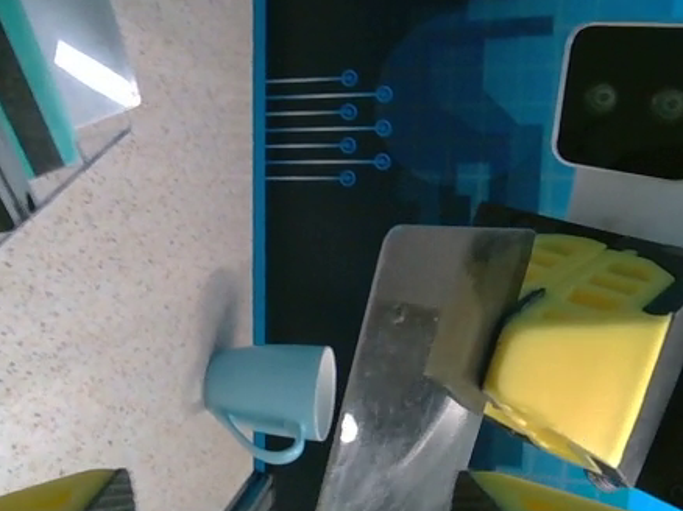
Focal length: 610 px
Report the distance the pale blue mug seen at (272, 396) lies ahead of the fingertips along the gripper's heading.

34.4 cm

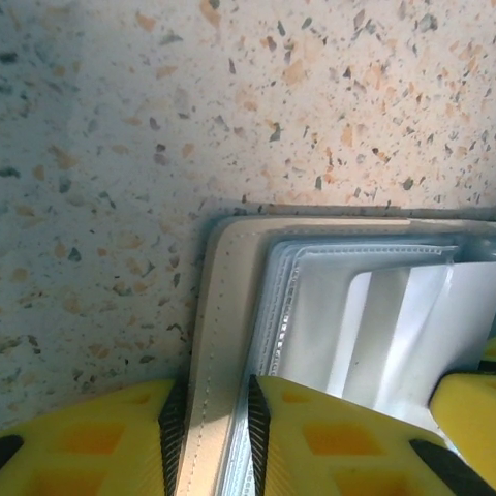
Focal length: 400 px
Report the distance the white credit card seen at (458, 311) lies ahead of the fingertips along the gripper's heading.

2.7 cm

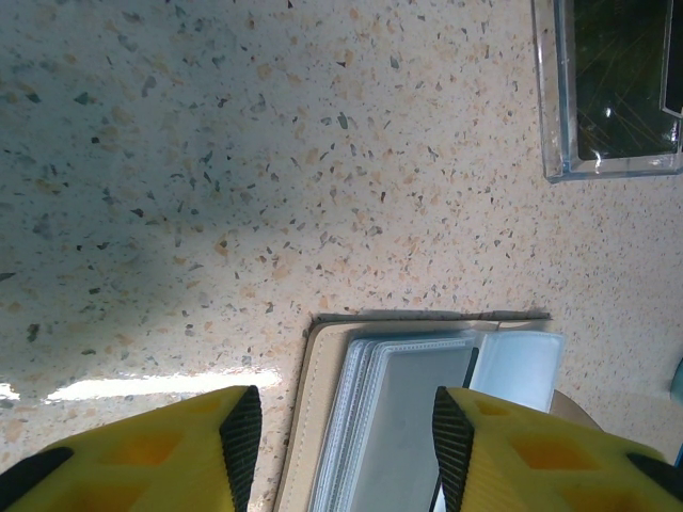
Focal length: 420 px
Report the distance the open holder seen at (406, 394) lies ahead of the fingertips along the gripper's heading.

4.8 cm

